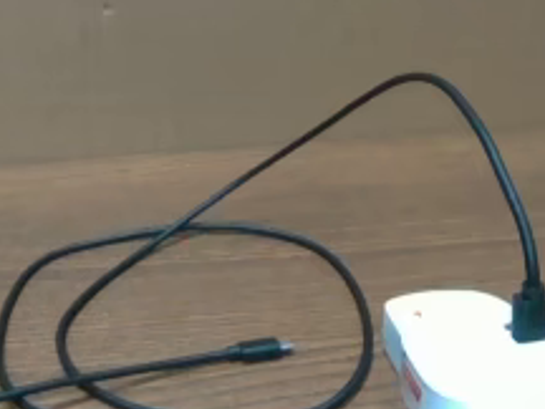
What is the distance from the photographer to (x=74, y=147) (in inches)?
24.18

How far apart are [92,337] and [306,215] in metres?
0.174

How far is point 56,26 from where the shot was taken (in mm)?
572

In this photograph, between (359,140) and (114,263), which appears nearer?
(114,263)

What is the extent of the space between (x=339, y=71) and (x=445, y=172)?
111 mm

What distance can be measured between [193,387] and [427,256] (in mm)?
174

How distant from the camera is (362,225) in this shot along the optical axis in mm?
524

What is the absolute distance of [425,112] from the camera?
65.1cm

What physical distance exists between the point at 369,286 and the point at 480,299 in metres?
0.115

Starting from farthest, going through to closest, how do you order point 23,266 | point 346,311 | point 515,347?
1. point 23,266
2. point 346,311
3. point 515,347

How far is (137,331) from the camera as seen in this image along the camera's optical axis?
1.386ft

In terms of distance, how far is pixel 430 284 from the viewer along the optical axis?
1.528ft

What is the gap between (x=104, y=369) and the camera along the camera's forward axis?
39.4 cm

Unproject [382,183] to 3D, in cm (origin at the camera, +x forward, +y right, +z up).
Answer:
(57.6, 7.4, 1.5)

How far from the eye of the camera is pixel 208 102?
61.8cm

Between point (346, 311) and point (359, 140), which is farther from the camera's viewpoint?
point (359, 140)

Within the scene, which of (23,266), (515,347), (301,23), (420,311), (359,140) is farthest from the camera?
(359,140)

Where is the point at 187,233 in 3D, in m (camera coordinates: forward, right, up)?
(0.513, -0.054, -0.018)

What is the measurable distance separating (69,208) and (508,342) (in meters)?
0.319

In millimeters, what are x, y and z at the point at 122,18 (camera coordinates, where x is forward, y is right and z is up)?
(579, -109, 133)

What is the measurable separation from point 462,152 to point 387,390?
282 mm

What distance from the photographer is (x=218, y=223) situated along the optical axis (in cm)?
52.6

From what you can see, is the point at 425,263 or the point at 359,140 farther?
the point at 359,140
